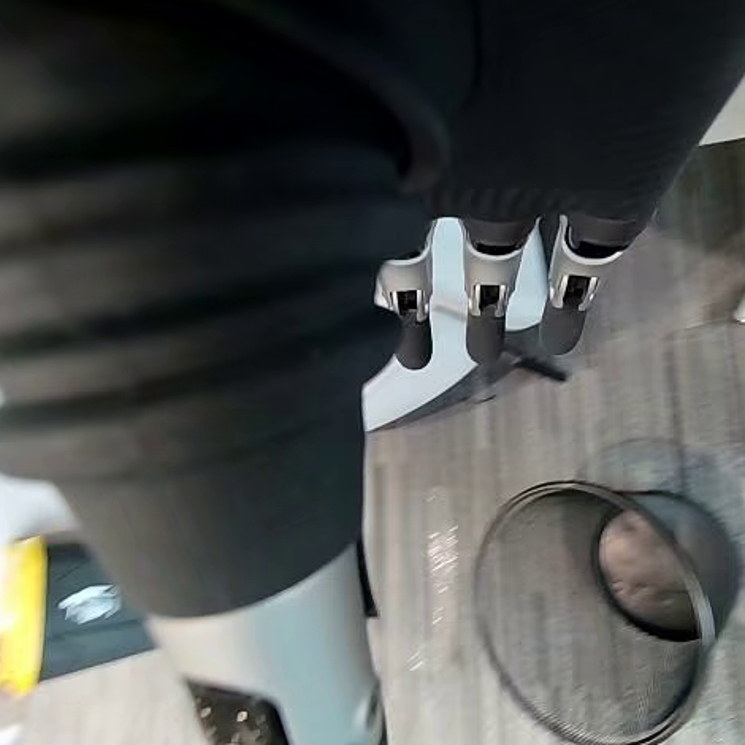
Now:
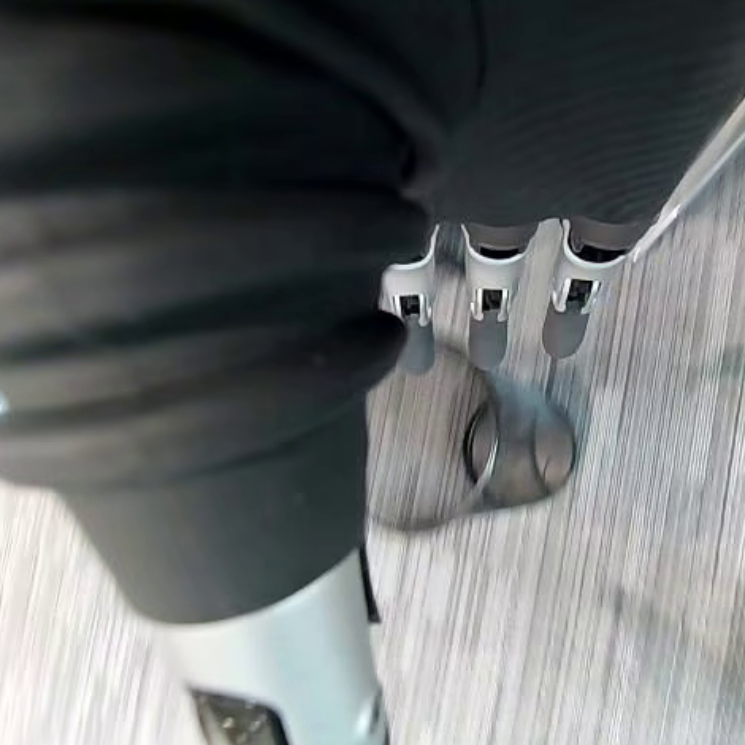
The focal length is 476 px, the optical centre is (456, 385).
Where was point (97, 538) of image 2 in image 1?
on the gripper
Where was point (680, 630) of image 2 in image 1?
out of view
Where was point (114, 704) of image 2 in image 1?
out of view
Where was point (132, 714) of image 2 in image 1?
out of view
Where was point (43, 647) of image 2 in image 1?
out of view
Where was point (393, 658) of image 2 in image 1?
out of view
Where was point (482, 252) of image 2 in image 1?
on the gripper
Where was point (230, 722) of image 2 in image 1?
on the gripper
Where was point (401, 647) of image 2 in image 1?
out of view
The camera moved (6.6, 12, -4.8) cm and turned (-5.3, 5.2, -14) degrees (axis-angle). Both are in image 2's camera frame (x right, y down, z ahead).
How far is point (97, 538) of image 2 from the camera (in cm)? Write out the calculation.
Same point in image 1: it moves with the camera, so can't triangulate
Estimated depth ≈ 5.0 cm
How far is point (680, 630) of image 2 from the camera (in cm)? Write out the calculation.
Same point in image 1: out of view, so can't triangulate
Estimated depth ≈ 53.8 cm
